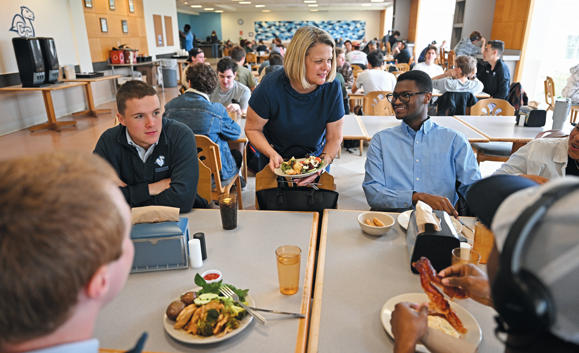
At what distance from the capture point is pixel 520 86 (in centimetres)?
441

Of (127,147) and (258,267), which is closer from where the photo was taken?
(258,267)

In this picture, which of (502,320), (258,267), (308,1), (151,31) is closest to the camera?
(502,320)

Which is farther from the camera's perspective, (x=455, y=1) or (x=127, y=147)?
(x=455, y=1)

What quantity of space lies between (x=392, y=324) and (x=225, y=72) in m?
3.48

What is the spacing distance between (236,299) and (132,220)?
46 centimetres

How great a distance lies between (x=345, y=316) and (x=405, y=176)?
3.63 feet

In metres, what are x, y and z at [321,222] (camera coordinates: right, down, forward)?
(0.14, 0.20, 1.61)

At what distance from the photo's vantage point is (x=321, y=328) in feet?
3.05

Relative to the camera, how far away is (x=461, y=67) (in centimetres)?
429

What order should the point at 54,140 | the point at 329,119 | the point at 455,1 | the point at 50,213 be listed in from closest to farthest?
the point at 50,213
the point at 329,119
the point at 54,140
the point at 455,1

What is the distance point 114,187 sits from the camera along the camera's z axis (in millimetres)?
527

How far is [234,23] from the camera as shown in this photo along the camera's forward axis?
2325cm

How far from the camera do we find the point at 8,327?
447mm

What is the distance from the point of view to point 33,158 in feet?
1.57

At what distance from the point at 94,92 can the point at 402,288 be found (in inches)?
332

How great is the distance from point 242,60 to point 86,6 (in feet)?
15.2

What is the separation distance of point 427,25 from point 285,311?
13.7 m

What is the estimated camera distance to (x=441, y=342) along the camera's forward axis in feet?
2.57

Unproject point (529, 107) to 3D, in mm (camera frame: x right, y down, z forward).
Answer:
(2119, -613, 3229)

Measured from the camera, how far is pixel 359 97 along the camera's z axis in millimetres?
5281

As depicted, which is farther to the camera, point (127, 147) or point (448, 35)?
point (448, 35)

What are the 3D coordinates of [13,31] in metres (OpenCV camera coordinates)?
(-4.31, -2.27, 5.71)
